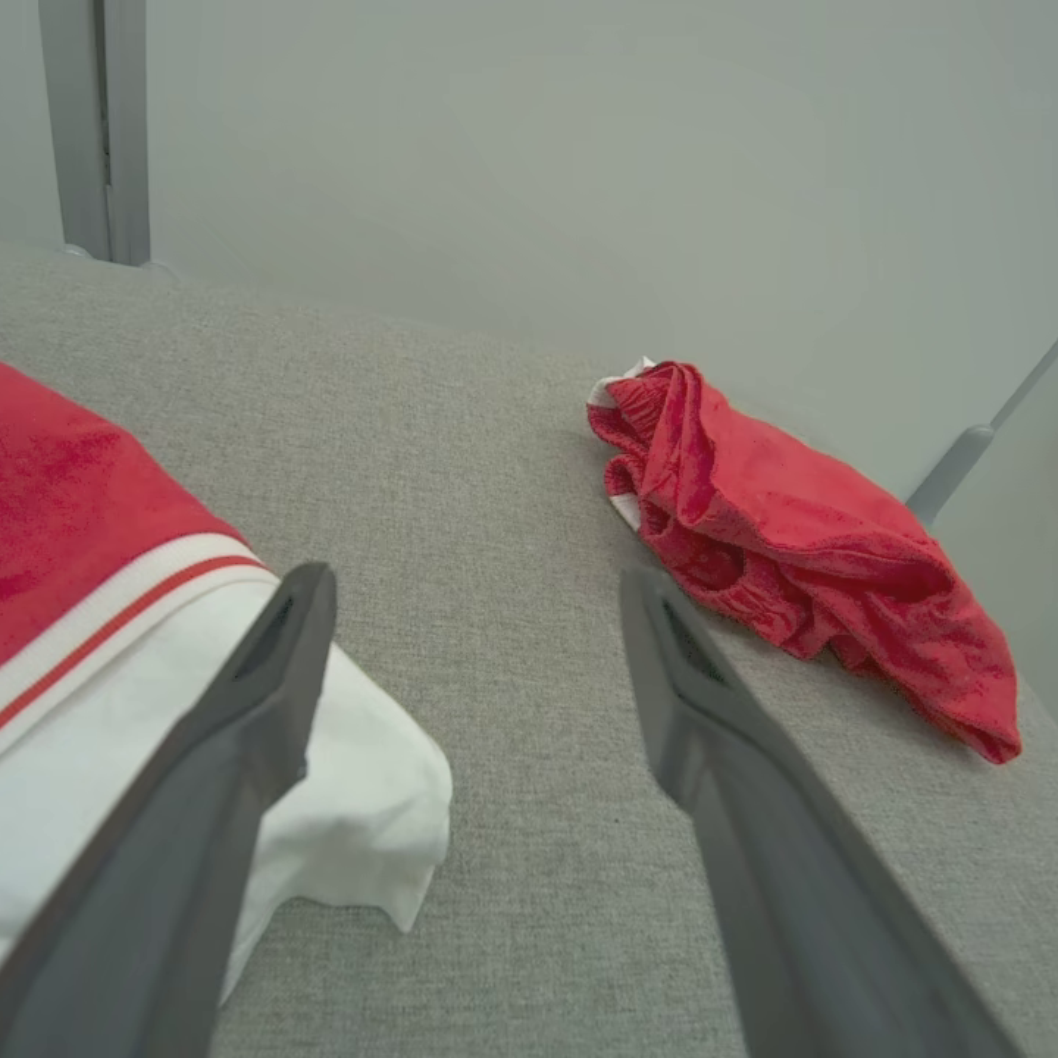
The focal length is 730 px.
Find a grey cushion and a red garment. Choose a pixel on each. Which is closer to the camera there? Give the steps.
Grey cushion: at (381, 438), depth ≈ 30.5 cm
Red garment: at (785, 541), depth ≈ 23.9 cm
Compare the depths: 23.9 < 30.5
Answer: red garment
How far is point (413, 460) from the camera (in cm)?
29.9
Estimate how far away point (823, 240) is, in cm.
69.2
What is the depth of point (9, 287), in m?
0.330
